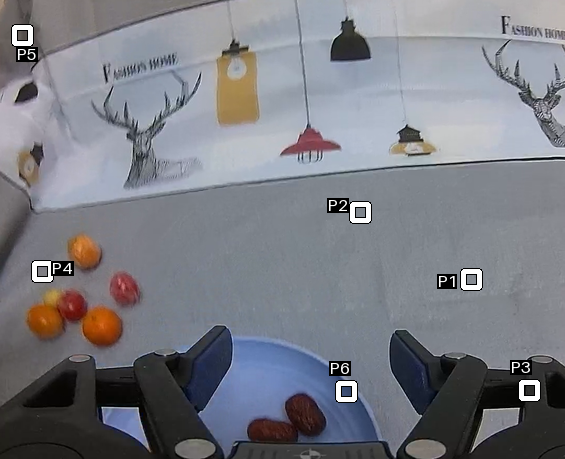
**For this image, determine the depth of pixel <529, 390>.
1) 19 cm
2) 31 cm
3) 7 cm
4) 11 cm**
3) 7 cm

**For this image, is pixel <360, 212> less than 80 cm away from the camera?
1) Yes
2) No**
1) Yes

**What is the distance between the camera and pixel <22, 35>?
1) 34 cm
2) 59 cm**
2) 59 cm

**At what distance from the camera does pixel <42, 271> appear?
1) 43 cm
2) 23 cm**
1) 43 cm

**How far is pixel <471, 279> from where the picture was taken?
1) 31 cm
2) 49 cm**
1) 31 cm

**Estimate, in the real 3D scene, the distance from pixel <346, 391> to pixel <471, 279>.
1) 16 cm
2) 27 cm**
1) 16 cm

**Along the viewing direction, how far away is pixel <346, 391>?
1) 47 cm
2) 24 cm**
2) 24 cm

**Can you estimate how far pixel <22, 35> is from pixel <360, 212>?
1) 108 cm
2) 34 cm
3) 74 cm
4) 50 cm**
3) 74 cm

